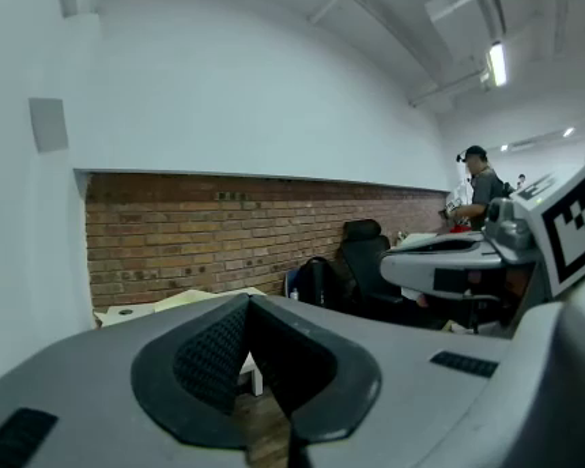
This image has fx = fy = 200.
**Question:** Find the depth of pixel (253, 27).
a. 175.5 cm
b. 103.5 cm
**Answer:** b. 103.5 cm

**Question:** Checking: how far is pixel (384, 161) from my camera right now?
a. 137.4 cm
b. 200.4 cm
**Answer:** b. 200.4 cm

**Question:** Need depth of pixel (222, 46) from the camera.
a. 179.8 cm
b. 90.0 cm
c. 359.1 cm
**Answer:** b. 90.0 cm

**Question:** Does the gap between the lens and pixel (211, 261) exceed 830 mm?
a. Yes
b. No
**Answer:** a. Yes

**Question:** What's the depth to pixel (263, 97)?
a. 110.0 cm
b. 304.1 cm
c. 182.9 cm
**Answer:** a. 110.0 cm

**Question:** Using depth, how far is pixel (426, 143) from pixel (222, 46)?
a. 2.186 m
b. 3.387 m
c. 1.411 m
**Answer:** b. 3.387 m

